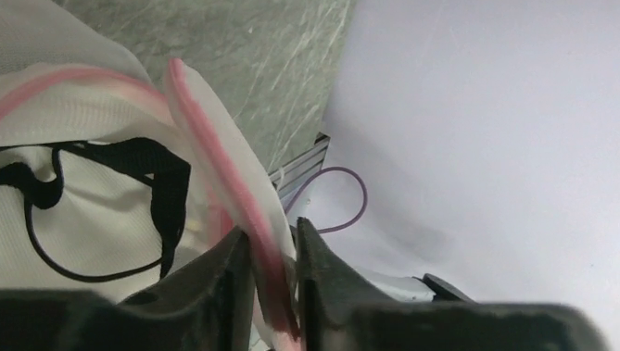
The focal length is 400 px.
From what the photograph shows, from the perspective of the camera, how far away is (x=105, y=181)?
203mm

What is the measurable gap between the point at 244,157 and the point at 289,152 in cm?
49.4

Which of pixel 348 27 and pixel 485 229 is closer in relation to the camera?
pixel 348 27

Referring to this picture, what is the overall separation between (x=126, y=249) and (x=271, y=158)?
360mm

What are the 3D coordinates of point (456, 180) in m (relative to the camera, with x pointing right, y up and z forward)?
(0.238, -0.008, 0.662)

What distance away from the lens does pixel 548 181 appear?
0.60 metres

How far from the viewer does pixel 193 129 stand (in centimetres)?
11.5

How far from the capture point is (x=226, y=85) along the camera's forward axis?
393mm

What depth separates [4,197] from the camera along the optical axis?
0.17 m

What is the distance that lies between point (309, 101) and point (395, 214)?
0.908 ft

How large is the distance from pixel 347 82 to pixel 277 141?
0.21m

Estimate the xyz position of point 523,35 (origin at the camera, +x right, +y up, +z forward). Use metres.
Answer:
(0.290, 0.191, 0.554)

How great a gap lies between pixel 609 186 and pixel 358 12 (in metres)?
0.44

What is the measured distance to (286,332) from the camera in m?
0.12

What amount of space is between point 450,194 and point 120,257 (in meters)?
0.57

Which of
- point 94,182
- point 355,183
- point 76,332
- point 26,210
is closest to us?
point 76,332

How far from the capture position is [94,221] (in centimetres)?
20.5

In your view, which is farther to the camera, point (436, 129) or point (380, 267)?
point (380, 267)

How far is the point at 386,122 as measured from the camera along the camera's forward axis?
68.5 centimetres

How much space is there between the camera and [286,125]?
561 millimetres

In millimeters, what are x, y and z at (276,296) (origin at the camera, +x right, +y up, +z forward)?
(-10, -36, 119)

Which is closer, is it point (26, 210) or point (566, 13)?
point (26, 210)

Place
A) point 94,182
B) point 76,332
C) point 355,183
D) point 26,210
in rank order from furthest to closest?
1. point 355,183
2. point 94,182
3. point 26,210
4. point 76,332
